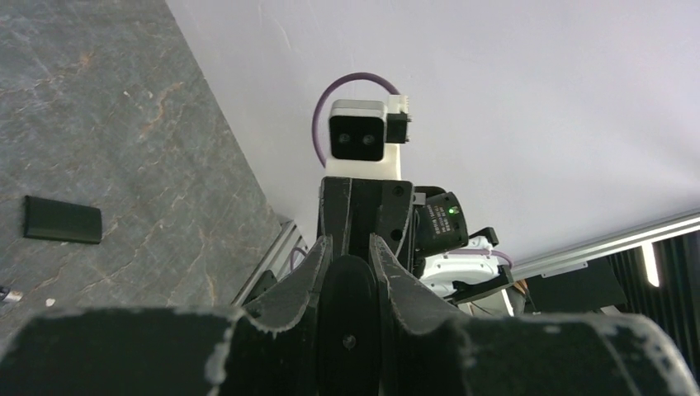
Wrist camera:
Q: Report the depth value at the small black cover at (59, 220). (Unit: inches) Round it.
A: 13 in
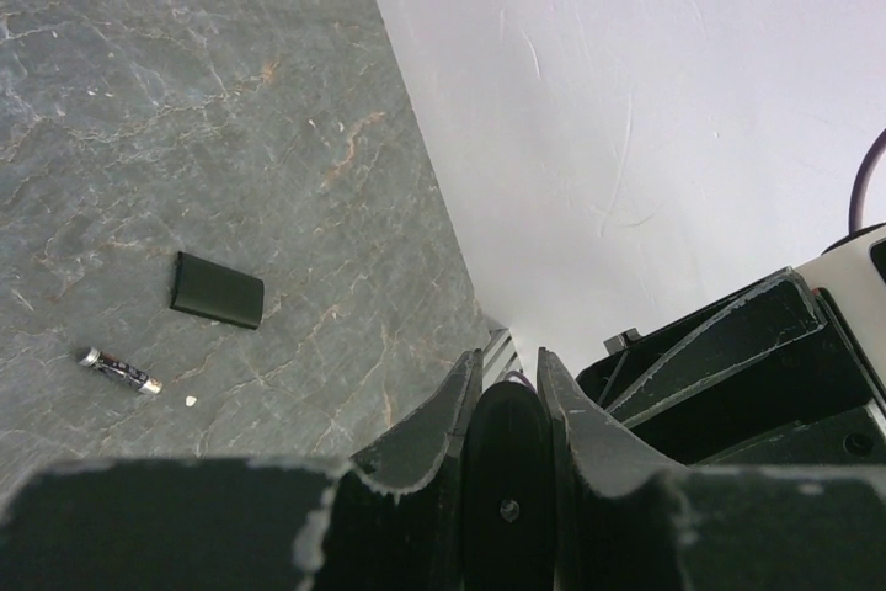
Q: Report the depth value at the small black cover at (217, 294). (Unit: inches) Round it.
A: 14 in
